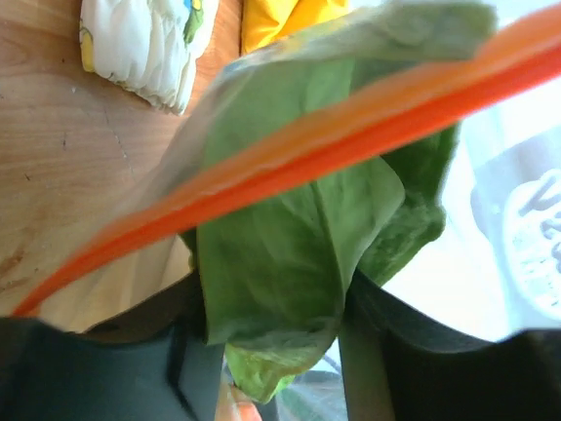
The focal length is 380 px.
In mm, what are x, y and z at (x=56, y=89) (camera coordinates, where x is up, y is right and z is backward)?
(37, -68, -115)

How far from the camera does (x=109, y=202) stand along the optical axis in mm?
153

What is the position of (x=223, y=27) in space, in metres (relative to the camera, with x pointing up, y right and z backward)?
(0.122, -0.038, -0.254)

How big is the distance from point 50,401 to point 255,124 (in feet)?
0.22

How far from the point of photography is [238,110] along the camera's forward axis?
0.300 ft

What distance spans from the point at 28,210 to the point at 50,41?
1.95 inches

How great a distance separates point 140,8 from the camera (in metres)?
0.12

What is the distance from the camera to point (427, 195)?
0.378 feet

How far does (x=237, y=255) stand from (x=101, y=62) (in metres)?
0.07

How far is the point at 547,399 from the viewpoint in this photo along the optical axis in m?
0.03

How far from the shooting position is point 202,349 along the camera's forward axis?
9.9 centimetres

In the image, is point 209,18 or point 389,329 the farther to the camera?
point 209,18

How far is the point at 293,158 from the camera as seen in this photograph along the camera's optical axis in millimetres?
83

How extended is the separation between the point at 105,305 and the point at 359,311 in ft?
0.38

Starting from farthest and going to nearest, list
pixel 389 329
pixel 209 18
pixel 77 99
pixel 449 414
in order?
1. pixel 209 18
2. pixel 77 99
3. pixel 389 329
4. pixel 449 414

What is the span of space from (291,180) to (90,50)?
0.07m

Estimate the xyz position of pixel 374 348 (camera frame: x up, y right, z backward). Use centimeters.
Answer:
(-3.0, 2.0, -8.2)

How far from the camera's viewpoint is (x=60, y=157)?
122 mm

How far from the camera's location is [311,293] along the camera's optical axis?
10.2 cm

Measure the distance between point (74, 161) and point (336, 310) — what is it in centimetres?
9.9

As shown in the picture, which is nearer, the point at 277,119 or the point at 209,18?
the point at 277,119

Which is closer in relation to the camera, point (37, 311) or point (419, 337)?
point (419, 337)

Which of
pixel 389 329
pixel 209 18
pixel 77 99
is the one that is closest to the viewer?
pixel 389 329
